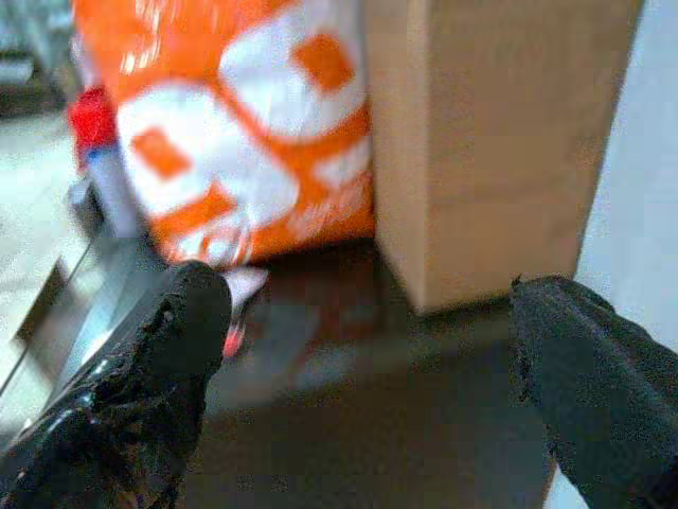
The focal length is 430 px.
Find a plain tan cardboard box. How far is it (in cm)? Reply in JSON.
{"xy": [498, 138], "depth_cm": 34.2}
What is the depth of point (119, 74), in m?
0.43
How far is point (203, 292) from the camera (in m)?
0.09
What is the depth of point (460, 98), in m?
0.32
